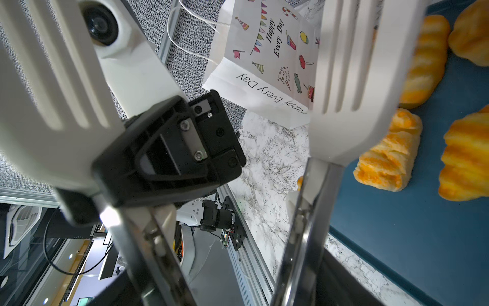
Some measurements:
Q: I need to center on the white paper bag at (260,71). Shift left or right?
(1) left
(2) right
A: 2
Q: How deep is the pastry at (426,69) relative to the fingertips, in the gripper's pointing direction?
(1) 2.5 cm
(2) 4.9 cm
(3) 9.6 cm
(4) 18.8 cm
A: 4
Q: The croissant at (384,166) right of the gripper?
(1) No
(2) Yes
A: 2
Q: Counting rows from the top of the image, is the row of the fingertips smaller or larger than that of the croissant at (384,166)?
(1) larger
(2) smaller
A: 1
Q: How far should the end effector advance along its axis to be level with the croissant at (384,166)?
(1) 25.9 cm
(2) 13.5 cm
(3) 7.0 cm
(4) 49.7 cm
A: 2
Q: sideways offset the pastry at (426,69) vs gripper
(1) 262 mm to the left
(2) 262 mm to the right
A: 2
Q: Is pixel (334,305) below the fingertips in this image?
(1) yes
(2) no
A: 1
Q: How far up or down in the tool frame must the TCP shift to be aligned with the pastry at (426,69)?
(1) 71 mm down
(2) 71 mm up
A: 2
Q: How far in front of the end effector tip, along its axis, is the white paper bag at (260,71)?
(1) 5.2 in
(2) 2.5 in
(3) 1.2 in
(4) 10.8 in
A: 4
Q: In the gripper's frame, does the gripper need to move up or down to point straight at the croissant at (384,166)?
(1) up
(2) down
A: 2
